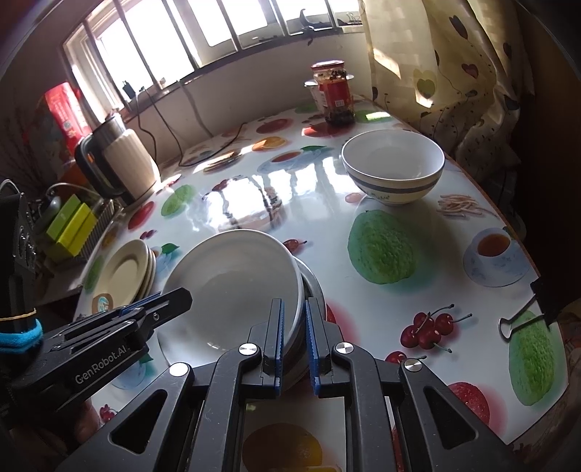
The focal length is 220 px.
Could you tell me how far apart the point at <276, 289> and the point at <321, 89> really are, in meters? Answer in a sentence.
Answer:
The segment joining the point at <276, 289> and the point at <321, 89> has a length of 0.392 m.
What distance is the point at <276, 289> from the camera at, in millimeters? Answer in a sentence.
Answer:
The point at <276, 289> has a depth from the camera of 147 mm.
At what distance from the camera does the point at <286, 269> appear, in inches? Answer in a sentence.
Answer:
The point at <286, 269> appears at a camera distance of 5.6 in.
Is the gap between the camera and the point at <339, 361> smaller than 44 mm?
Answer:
no
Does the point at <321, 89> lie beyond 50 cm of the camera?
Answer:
no
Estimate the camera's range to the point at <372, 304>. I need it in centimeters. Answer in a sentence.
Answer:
From the viewpoint of this photo, the point at <372, 304> is 17.4 cm away.
